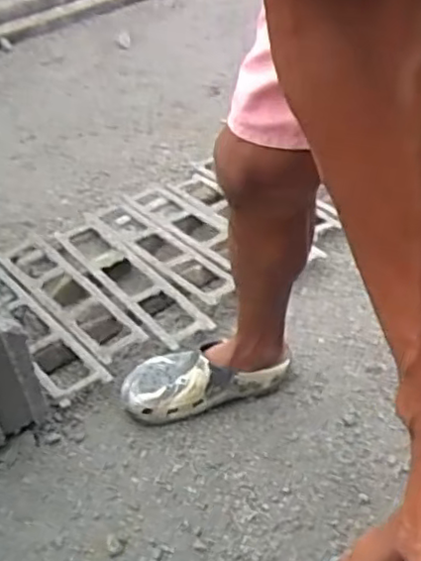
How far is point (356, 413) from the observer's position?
971 mm

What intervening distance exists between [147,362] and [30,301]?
257 mm

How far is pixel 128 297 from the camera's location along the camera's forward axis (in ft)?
3.687

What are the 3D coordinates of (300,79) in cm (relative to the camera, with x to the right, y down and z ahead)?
(4.0, -9.0, 30.5)

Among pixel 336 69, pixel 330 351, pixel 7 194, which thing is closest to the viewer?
pixel 336 69

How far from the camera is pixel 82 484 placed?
2.812 ft

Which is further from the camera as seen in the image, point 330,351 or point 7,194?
point 7,194

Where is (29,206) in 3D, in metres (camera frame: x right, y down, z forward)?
(-0.405, -0.164, 1.423)

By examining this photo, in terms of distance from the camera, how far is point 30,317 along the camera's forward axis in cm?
105.9

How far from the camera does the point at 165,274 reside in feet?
3.817

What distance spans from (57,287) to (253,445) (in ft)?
1.517

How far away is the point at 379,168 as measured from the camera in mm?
316

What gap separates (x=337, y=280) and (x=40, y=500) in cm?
67.9

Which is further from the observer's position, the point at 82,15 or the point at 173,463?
the point at 82,15

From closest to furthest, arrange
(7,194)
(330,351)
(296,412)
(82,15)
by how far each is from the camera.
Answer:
(296,412) < (330,351) < (7,194) < (82,15)

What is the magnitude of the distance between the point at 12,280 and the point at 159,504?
517 millimetres

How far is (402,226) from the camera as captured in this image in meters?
0.327

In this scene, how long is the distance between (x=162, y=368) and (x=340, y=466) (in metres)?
0.292

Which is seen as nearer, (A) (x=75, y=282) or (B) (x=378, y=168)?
(B) (x=378, y=168)

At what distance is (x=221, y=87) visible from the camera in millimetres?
2026

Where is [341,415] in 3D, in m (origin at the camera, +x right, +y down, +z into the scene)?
(0.195, 0.203, 0.968)

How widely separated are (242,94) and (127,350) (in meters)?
0.561

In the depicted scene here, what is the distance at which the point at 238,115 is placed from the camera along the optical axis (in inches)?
22.28
